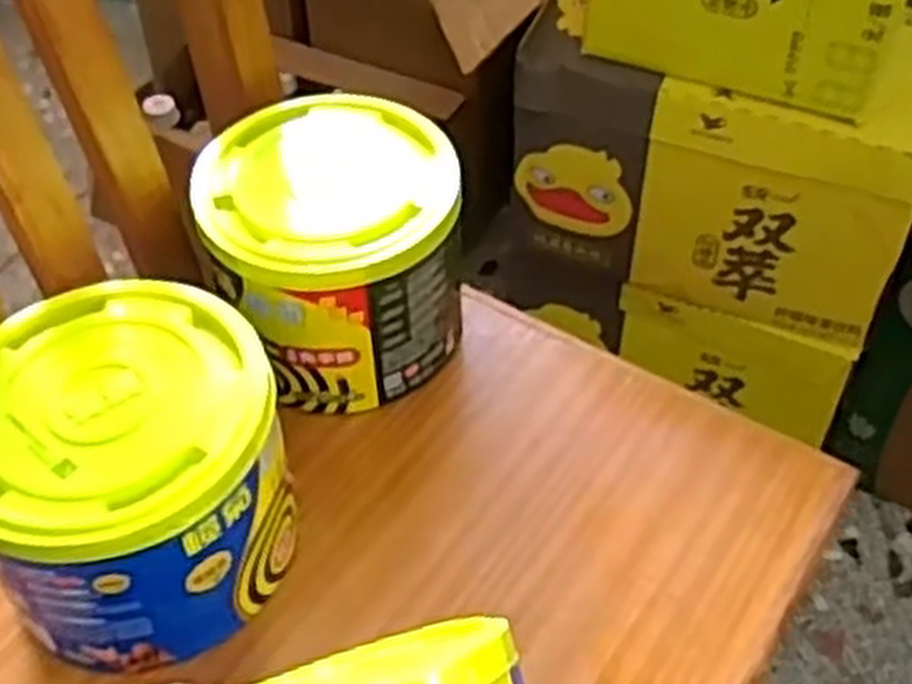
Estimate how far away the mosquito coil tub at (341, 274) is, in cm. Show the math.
Opposite edges: (323, 92), (323, 414)
Actual size ~ 17.6 cm
Size in pixels = 414 - 92 = 322 px
Focal length ~ 1090 px
Depth = focal length * actual size / size in pixels = 1090 * 17.6 / 322 = 59.6 cm
